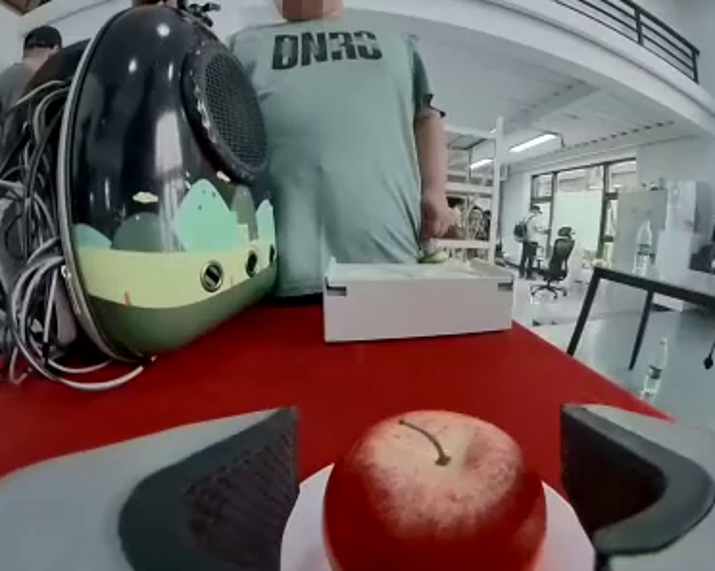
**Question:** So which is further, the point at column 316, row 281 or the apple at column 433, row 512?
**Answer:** point at column 316, row 281

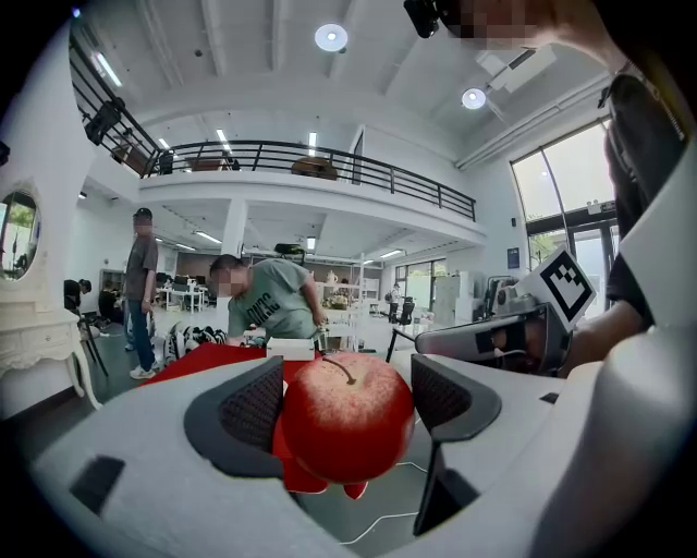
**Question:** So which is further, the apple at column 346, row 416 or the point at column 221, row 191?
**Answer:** point at column 221, row 191

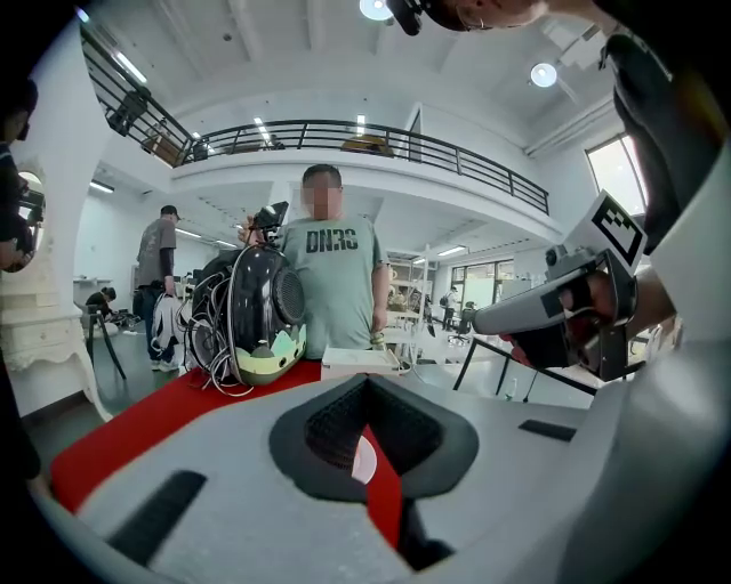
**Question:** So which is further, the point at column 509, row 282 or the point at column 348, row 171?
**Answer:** point at column 509, row 282

